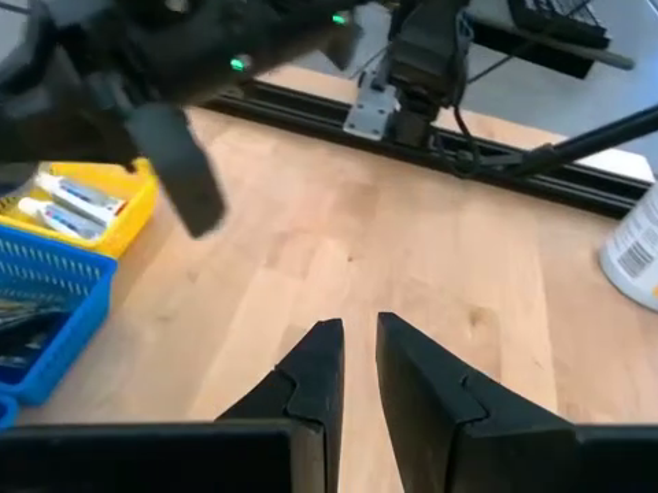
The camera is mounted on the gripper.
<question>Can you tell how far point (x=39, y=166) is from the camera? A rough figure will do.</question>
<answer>Close to 21 cm.</answer>
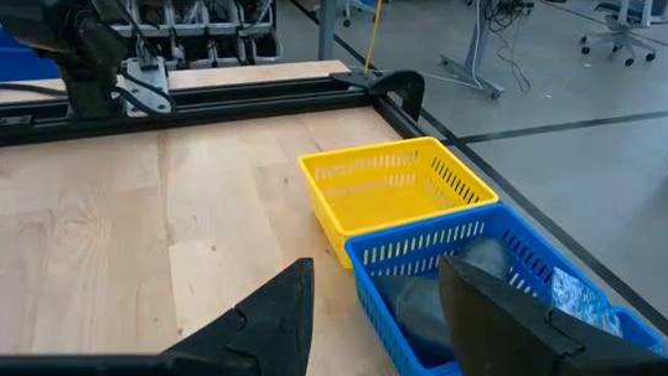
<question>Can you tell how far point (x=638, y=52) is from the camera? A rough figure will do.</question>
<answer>Close to 384 cm.</answer>
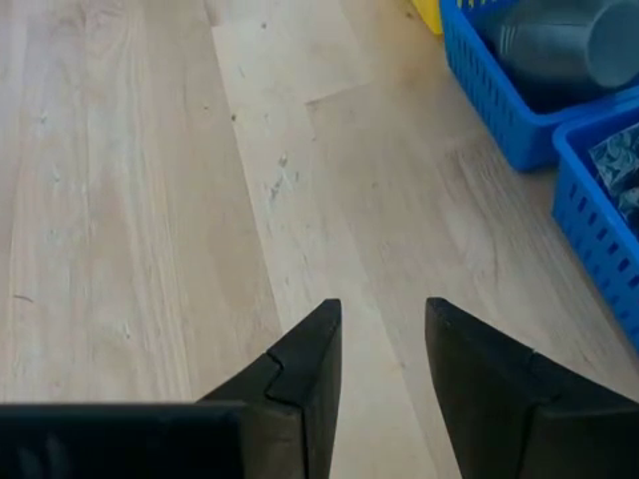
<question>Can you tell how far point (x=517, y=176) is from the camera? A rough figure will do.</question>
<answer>Close to 22 cm.</answer>
